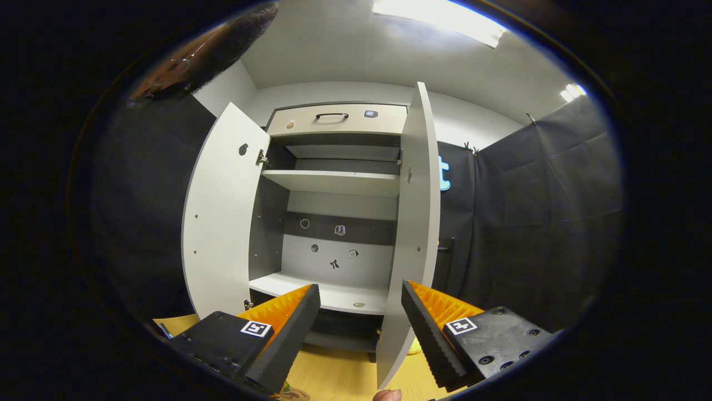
- the surface at (408, 302) camera range: 0.11 m.
- the surface at (311, 94) distance to camera: 1.61 m.
- closer to viewer the dark handle at (334, 115) vs the surface at (434, 175): The surface at (434, 175).
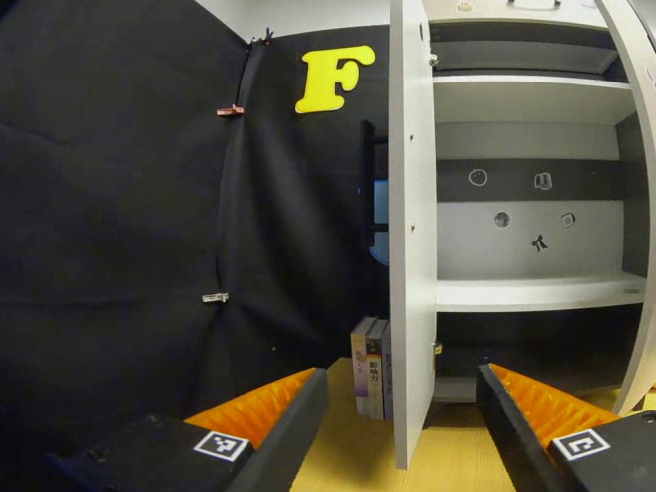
- the surface at (505, 22) camera range: 0.40 m.
- the books at (371, 367) distance to camera: 0.65 m.
- closer to viewer the surface at (351, 321) vs the surface at (252, 6): The surface at (351, 321).
